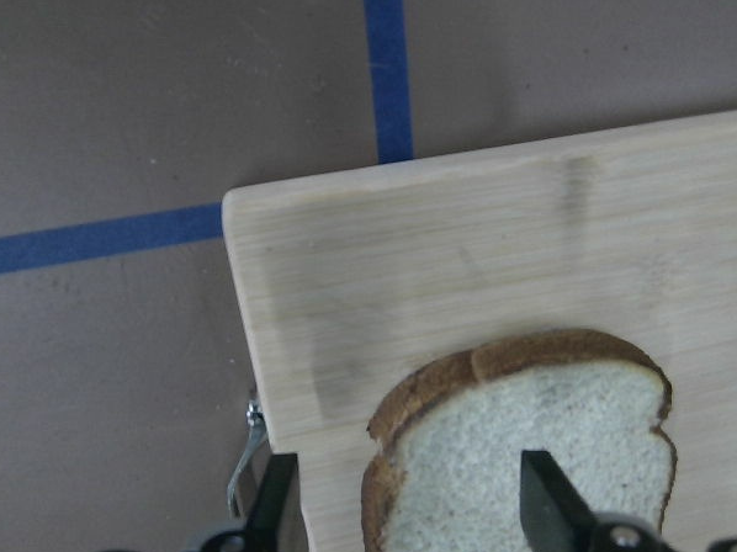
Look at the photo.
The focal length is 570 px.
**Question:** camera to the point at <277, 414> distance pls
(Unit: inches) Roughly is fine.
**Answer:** 7 inches.

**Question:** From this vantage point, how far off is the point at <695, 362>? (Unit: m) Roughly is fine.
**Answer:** 0.19 meters.

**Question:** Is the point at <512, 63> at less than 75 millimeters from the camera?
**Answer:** No.

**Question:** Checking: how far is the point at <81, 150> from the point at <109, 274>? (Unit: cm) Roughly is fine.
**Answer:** 3 centimeters.

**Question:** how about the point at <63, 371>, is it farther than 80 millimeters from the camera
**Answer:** Yes.

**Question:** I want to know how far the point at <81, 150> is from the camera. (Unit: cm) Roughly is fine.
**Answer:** 14 centimeters.

